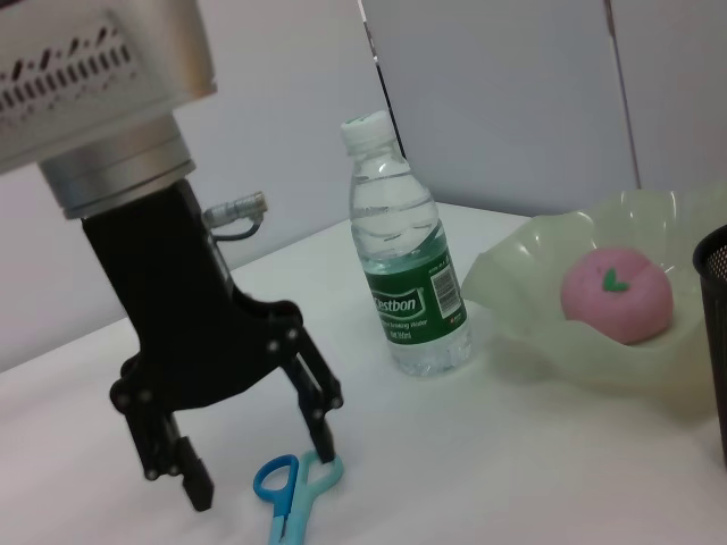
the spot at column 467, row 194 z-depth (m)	0.83
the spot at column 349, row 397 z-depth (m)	0.48
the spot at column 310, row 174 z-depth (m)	0.88
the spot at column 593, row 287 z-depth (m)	0.43
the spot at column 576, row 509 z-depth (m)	0.32
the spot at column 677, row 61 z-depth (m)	0.50
